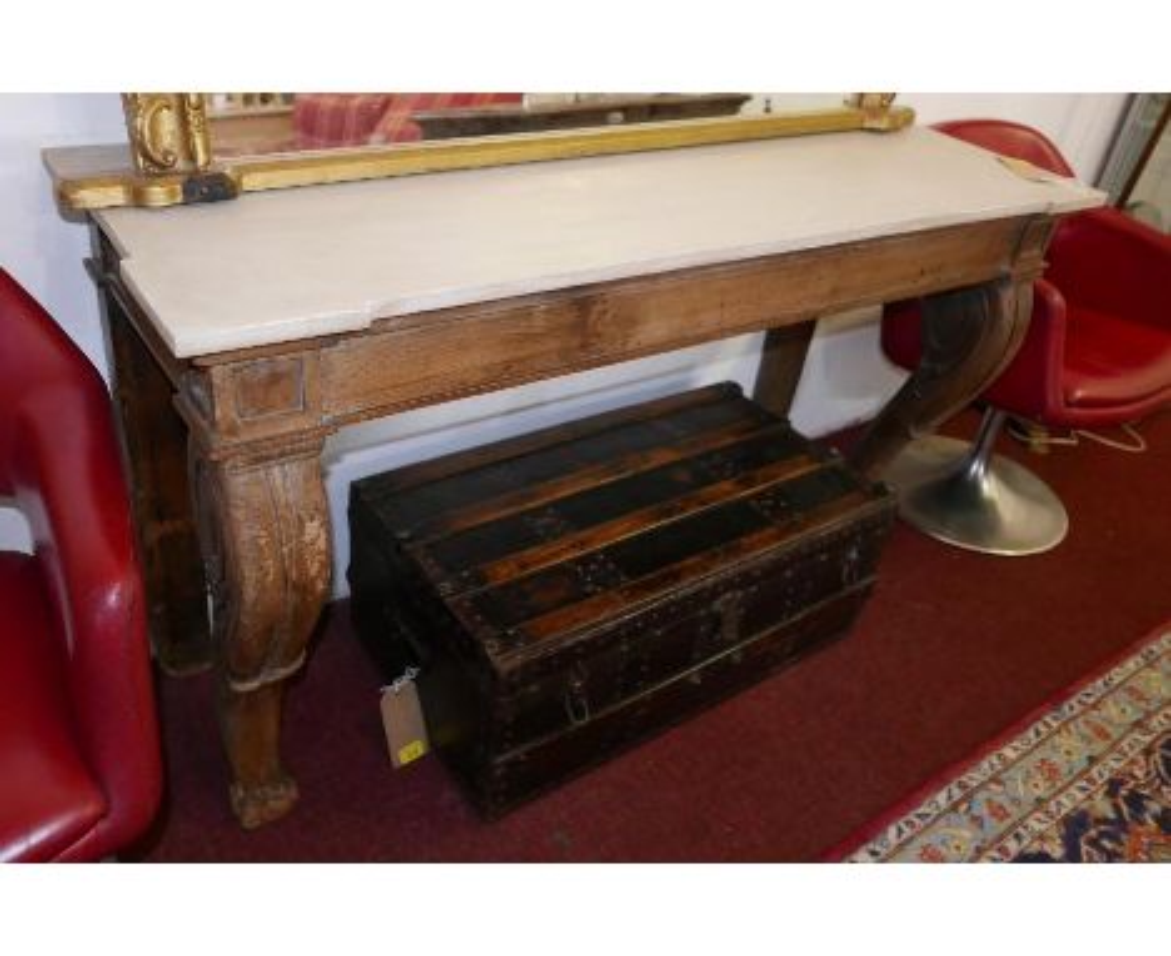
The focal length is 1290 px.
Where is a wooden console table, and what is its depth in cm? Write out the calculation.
Location: (504, 319)
Endpoints: (128, 461), (1089, 191)
Apparent size = sqrt((1089 - 128)**2 + (461 - 191)**2) = 998 px
Actual size ~ 142.4 cm
Distance = focal length * actual size / apparent size = 1290 * 142.4 / 998 = 184.1 cm
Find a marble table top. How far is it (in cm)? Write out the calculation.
Location: (544, 226)
Endpoints: (123, 279), (1099, 196)
Apparent size = sqrt((1099 - 123)**2 + (279 - 196)**2) = 980 px
Actual size ~ 140.2 cm
Distance = focal length * actual size / apparent size = 1290 * 140.2 / 980 = 184.5 cm
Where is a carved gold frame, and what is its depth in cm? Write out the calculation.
Location: (203, 176)
Endpoints: (53, 168), (909, 116)
Apparent size = sqrt((909 - 53)**2 + (168 - 116)**2) = 858 px
Actual size ~ 119.3 cm
Distance = focal length * actual size / apparent size = 1290 * 119.3 / 858 = 179.4 cm
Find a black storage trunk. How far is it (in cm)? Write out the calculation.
Location: (606, 576)
Endpoints: (371, 646), (887, 496)
Apparent size = sqrt((887 - 371)**2 + (646 - 496)**2) = 537 px
Actual size ~ 93.5 cm
Distance = focal length * actual size / apparent size = 1290 * 93.5 / 537 = 224.6 cm
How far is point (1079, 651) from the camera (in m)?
2.718
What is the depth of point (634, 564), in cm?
217.9
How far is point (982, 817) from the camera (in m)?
2.289
